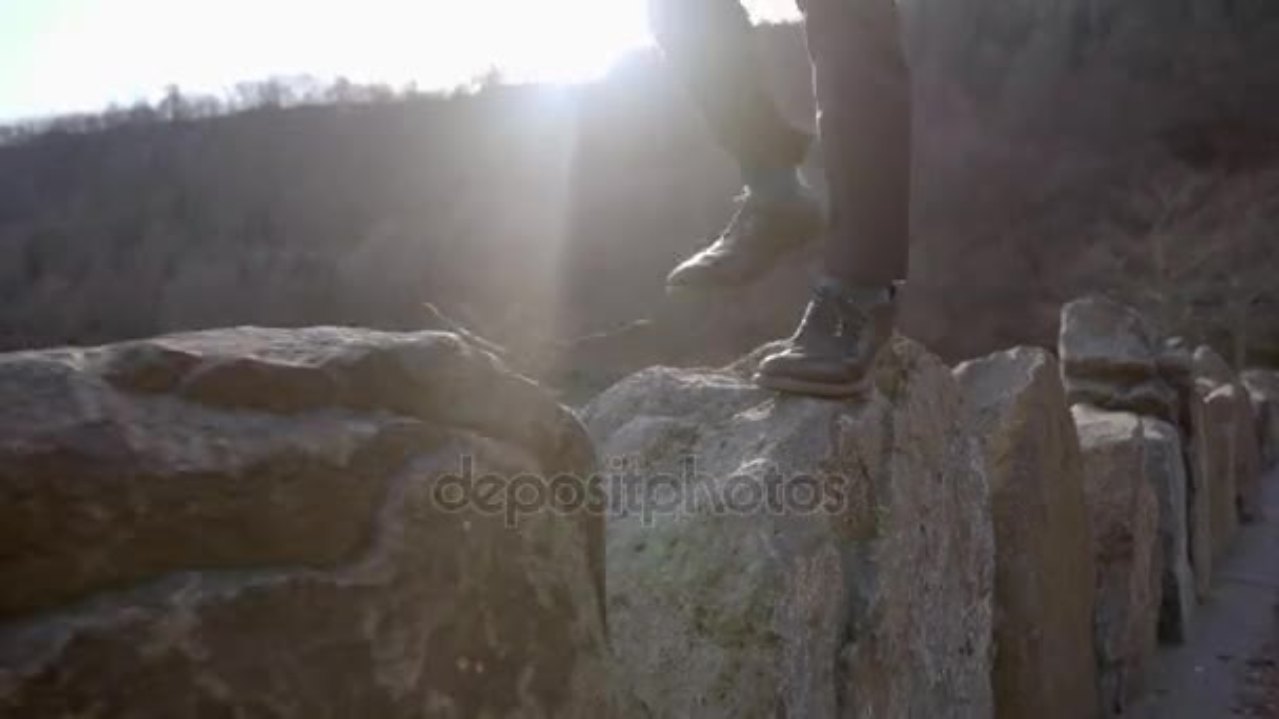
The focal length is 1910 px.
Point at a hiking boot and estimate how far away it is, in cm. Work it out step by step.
Pixel: (834, 343)
Edge pixels: (777, 389), (895, 286)
Size in pixels = √((895 − 777)² + (389 − 286)²) = 157 px
Physical size ≈ 31.7 cm
Depth = focal length × physical size / size in pixels = 1910 × 31.7 / 157 = 385.6 cm
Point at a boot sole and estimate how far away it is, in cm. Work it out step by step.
Pixel: (813, 387)
Edge pixels: (752, 379), (869, 387)
Size in pixels = √((869 − 752)² + (387 − 379)²) = 117 px
Physical size ≈ 23.5 cm
Depth = focal length × physical size / size in pixels = 1910 × 23.5 / 117 = 383.6 cm
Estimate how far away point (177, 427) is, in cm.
236.7
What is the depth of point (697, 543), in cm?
339.8
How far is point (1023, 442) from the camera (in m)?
4.775
